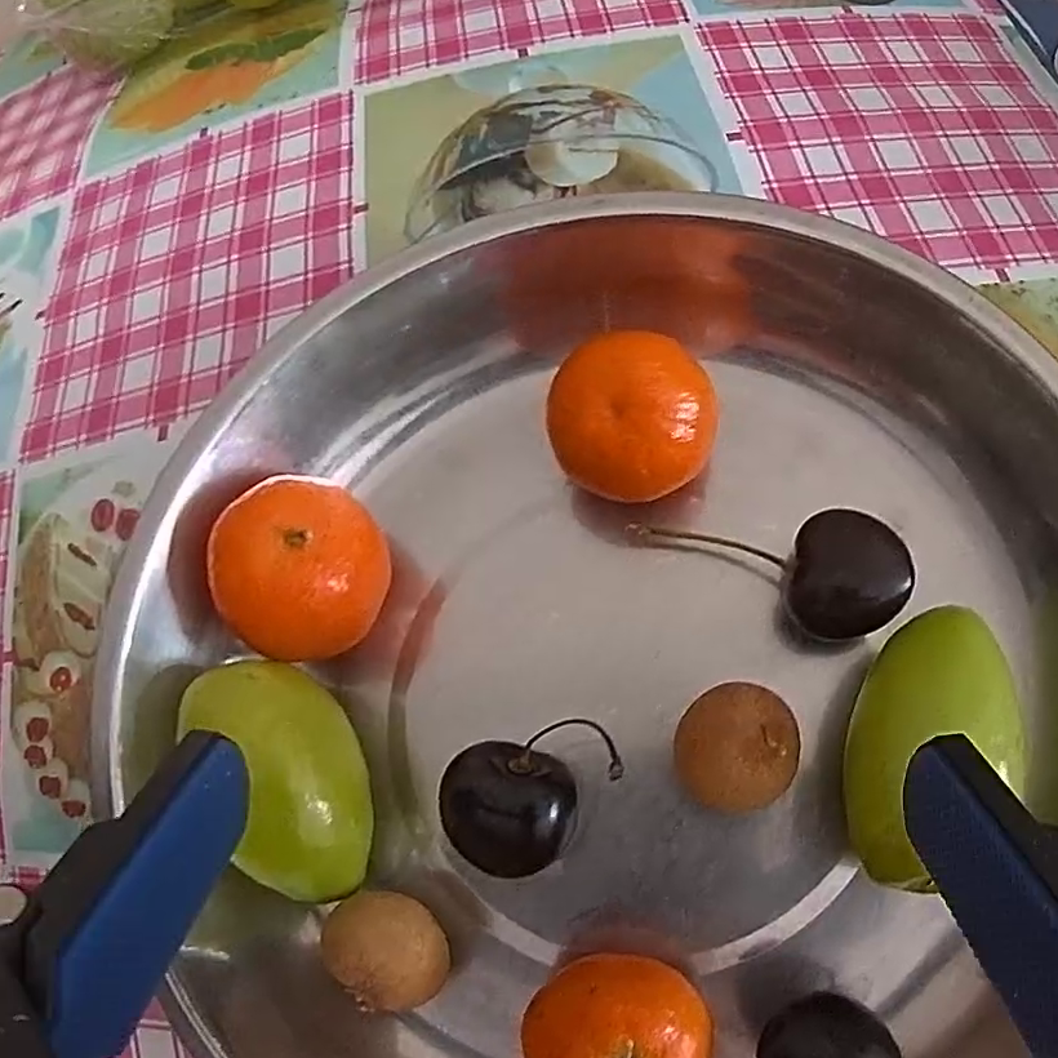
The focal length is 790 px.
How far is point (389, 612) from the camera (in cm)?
18.2
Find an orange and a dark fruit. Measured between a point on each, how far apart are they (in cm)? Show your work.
Orange: at (630, 401), depth ≈ 16.1 cm
Dark fruit: at (823, 1053), depth ≈ 11.6 cm
Difference across the image ≈ 12.8 cm
Depth difference = 16.1 - 11.6 = 4.5 cm
Total distance = √(difference across the image² + depth difference²) = √(12.8² + 4.5²) = 13.6 cm
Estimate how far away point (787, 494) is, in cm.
18.1
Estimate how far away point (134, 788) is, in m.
0.143
